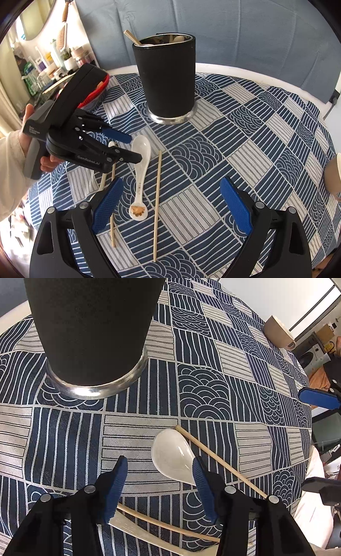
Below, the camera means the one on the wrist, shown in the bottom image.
Going straight from the spot at pixel 176,376 to the pale flat spoon at 158,541 covers 0.174 m.
Looking through the camera, the spot at pixel 159,506 is about 0.122 m away.
In this photo, of the spot at pixel 38,487 and the spot at pixel 183,344, the more distant one is the spot at pixel 183,344.
The camera is separated from the wooden chopstick at 166,525 by 0.116 m.
From the wooden chopstick at 166,525 to the spot at pixel 70,396 it is 0.149 m.
